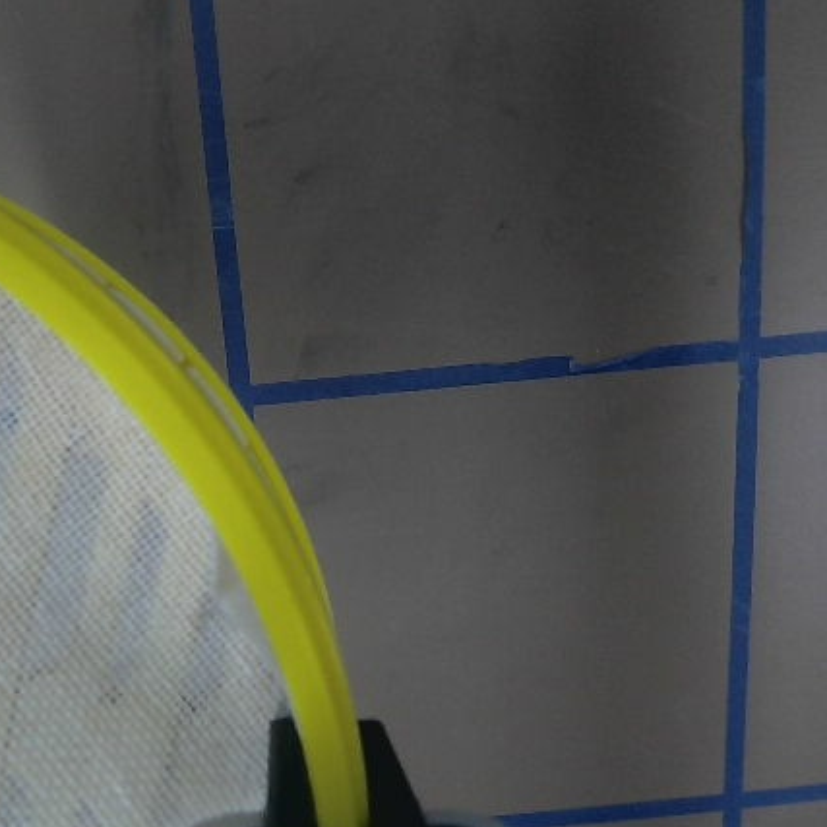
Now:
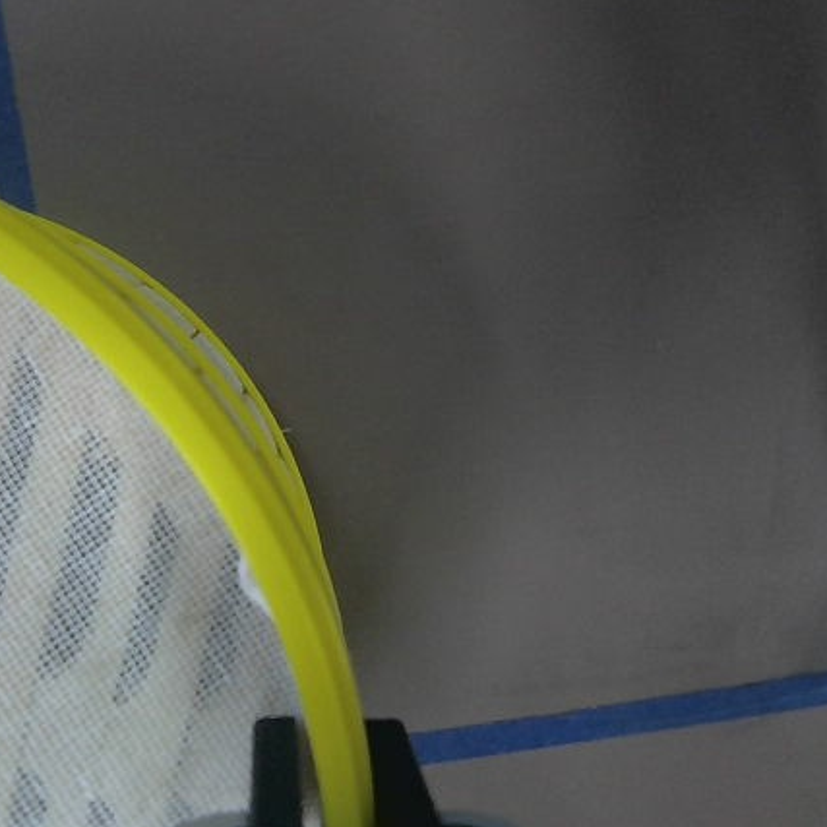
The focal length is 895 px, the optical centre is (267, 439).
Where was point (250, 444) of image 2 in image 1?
moved
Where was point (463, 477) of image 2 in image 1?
out of view
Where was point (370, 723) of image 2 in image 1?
on the gripper
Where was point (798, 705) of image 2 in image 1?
hidden
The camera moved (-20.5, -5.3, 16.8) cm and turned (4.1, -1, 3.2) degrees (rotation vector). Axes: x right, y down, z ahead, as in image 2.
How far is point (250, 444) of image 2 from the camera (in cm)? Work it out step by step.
In image 1: it moved, so can't triangulate
Depth by eye ≈ 12.6 cm
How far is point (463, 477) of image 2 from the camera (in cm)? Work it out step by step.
In image 1: out of view, so can't triangulate
Depth by eye ≈ 23.9 cm
